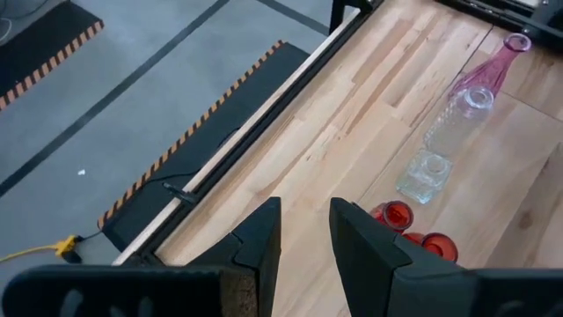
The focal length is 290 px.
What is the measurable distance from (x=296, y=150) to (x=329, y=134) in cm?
7.6

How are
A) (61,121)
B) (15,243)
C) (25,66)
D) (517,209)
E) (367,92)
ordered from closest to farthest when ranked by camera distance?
(517,209) → (367,92) → (15,243) → (61,121) → (25,66)

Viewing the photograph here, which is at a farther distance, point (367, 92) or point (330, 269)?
point (367, 92)

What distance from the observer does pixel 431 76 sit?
613 millimetres

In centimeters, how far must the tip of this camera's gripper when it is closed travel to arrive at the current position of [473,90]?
39.7

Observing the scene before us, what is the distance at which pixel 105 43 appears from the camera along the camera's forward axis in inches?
77.35

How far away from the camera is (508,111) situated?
515 mm

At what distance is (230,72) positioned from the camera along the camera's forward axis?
1.770 metres

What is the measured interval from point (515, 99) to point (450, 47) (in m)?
0.193

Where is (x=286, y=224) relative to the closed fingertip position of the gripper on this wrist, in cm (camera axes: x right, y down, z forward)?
(-0.5, 9.3, 39.8)

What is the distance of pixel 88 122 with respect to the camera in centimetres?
169.3

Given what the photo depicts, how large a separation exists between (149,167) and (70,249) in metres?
0.521

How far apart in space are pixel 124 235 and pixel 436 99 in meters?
1.431

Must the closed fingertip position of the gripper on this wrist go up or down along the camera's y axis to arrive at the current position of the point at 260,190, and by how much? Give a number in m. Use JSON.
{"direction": "down", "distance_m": 0.036}

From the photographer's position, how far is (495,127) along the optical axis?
0.505m

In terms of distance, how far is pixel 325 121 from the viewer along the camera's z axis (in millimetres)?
586

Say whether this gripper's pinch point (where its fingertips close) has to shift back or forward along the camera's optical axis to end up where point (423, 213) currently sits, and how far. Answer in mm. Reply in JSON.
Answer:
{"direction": "forward", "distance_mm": 344}

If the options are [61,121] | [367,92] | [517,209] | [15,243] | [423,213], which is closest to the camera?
[423,213]

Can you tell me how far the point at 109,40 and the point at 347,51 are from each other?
1987 mm

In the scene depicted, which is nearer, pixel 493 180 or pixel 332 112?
pixel 493 180

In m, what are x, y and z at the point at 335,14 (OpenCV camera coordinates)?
(0.135, -0.377, 0.729)

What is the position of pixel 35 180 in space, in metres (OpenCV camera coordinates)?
(-1.373, 0.110, 1.560)

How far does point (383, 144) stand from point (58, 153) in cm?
183.1

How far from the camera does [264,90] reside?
5.534 ft

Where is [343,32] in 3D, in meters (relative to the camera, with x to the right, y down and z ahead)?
(0.142, -0.304, 0.670)

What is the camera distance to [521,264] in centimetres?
45.3

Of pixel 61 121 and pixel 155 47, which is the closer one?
pixel 61 121
